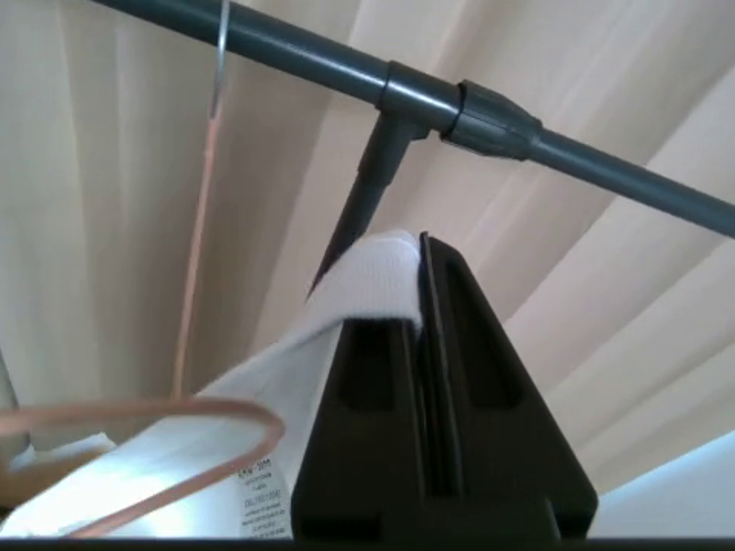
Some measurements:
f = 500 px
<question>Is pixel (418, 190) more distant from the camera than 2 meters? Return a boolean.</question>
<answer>False</answer>
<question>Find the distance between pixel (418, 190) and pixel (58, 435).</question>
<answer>1.042 meters.</answer>
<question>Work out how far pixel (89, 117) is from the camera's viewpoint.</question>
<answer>0.583 meters.</answer>
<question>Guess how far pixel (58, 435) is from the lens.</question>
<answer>1.149 meters.</answer>
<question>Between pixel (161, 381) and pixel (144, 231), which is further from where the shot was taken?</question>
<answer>Pixel (161, 381).</answer>
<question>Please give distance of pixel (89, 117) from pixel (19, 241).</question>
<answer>0.245 meters.</answer>
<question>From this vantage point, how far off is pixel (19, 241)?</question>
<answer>0.702 meters.</answer>
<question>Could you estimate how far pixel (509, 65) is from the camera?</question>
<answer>0.541 meters.</answer>
